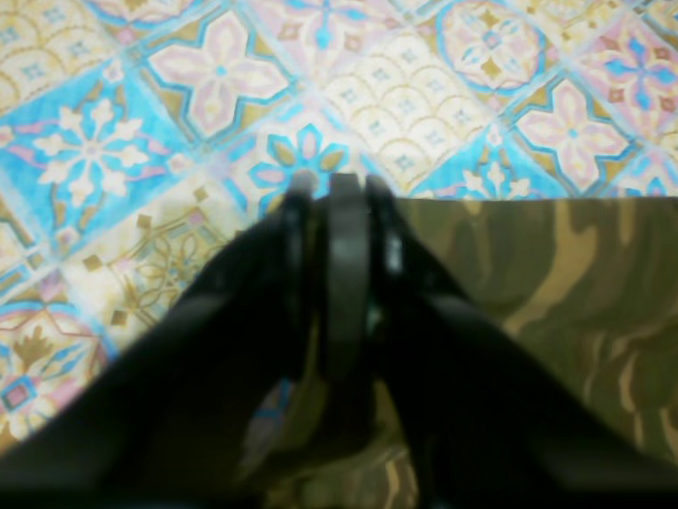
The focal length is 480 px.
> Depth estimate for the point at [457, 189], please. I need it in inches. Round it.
12 inches
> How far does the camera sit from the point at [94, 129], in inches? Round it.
11 inches
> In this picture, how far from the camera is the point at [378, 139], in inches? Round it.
12 inches
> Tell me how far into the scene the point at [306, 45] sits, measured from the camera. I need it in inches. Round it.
12 inches
